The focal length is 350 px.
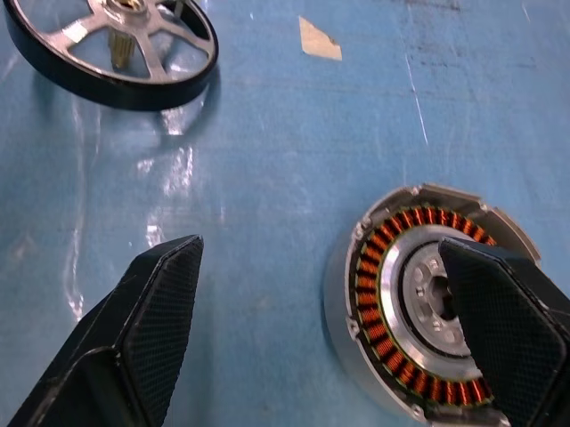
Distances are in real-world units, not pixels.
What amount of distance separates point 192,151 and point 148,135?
0.021 metres

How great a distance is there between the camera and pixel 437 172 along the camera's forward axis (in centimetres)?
19.9

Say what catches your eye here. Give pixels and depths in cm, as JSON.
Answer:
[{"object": "spoked rotor", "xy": [111, 45], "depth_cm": 15.3}]

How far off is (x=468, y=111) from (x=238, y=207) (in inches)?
6.49

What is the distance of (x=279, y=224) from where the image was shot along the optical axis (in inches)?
6.36

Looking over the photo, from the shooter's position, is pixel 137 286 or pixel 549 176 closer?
pixel 137 286

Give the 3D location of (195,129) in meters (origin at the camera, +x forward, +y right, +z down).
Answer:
(0.167, -0.042, -0.041)

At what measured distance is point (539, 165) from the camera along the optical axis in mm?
223

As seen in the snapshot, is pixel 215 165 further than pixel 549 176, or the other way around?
pixel 549 176

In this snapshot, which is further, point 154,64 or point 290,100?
point 290,100

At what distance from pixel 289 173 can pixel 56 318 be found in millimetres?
114

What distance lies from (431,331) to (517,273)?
66 mm

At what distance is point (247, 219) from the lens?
15.8 cm

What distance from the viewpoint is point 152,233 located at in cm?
14.5

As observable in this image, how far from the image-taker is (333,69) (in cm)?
20.4

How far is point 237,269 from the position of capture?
0.490 feet

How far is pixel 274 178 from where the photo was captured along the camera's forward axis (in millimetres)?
169

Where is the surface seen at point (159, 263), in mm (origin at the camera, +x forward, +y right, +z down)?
(76, -27, 11)
